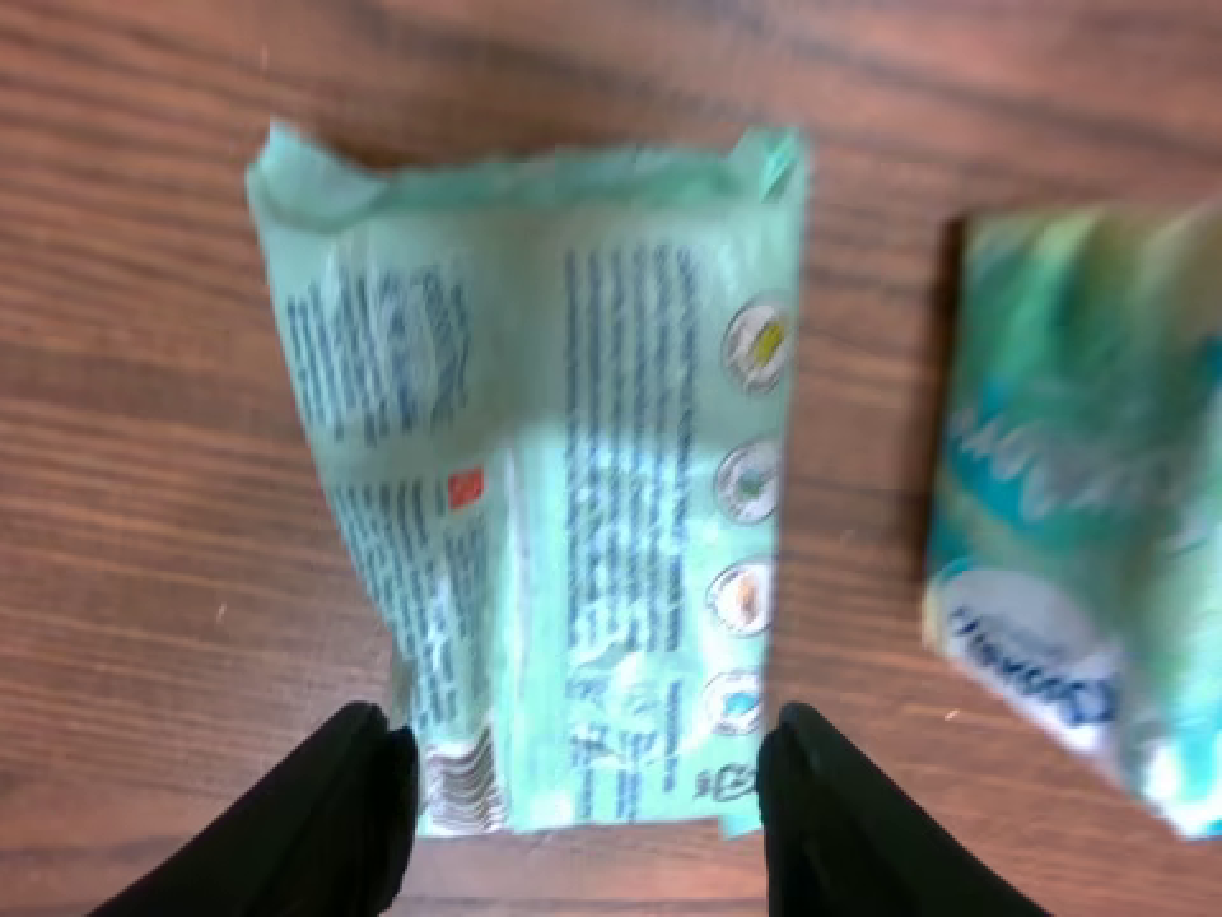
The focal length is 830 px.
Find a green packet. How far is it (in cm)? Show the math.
Pixel: (1151, 536)
Endpoints: (1146, 210), (1146, 803)
Span in pixels = 803 - 210 = 593 px
Real span: about 7.5 cm
Distance = focal length * real span / span in pixels = 830 * 7.5 / 593 = 10.5 cm
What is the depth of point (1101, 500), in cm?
10.7
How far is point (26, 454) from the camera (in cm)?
14.9
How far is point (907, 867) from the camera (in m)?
0.060
